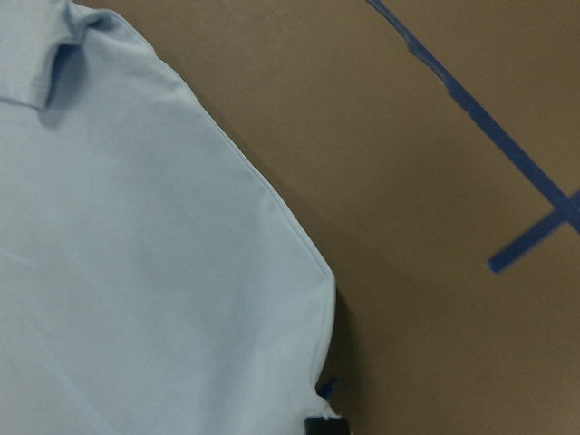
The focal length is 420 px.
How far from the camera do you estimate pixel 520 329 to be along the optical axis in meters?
0.249

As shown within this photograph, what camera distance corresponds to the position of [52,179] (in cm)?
32.1

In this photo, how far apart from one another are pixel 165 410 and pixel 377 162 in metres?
0.213

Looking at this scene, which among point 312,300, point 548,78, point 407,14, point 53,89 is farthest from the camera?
point 53,89

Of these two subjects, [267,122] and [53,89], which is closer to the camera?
[267,122]

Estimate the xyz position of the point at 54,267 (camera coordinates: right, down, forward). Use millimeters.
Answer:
(-174, 38, 307)

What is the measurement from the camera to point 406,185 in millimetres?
275

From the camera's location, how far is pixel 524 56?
10.82 inches

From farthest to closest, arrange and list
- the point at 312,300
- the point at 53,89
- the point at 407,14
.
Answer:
the point at 53,89, the point at 407,14, the point at 312,300

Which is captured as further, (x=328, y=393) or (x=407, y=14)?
(x=407, y=14)

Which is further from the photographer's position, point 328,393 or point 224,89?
point 224,89

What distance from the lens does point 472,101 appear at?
0.276m

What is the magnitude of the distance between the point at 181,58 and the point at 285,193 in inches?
5.34

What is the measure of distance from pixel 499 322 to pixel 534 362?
0.028 metres

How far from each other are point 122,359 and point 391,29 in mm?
294

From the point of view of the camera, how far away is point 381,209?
275 mm

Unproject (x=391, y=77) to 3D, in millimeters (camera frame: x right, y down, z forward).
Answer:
(70, -96, 289)

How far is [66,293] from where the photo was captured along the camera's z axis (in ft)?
0.990

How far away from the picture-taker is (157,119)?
315 millimetres

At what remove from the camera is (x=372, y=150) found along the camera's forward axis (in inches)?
11.14

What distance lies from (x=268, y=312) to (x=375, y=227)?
0.288 ft

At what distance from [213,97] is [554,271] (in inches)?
10.00

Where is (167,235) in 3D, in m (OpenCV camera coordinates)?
(-0.087, 0.013, 0.295)
